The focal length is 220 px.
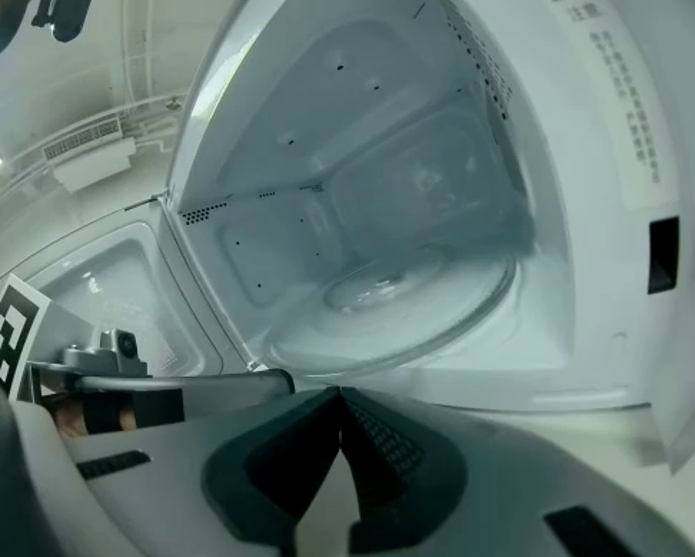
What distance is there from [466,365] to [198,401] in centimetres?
12.5

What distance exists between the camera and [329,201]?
39.8cm

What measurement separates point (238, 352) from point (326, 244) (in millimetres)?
243

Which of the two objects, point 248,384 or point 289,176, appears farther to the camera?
point 289,176

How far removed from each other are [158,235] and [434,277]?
11.77 inches

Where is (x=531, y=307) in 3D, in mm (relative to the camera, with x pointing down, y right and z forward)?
(15, 101, 98)

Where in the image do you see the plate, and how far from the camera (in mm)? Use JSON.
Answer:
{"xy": [395, 292], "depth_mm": 211}

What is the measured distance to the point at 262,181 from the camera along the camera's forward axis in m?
0.27

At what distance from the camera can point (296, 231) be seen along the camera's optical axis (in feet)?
1.15

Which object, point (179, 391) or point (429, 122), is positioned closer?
point (179, 391)

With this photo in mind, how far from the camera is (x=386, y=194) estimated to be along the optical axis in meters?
0.35

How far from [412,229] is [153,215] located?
36.3 cm

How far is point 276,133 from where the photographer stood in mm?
192

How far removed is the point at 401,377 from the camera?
10.6cm

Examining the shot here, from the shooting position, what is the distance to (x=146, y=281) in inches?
7.16

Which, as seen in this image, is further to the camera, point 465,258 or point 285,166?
point 285,166

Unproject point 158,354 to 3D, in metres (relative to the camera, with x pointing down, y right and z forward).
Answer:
(0.082, -0.208, 0.181)

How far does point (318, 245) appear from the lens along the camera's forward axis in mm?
384
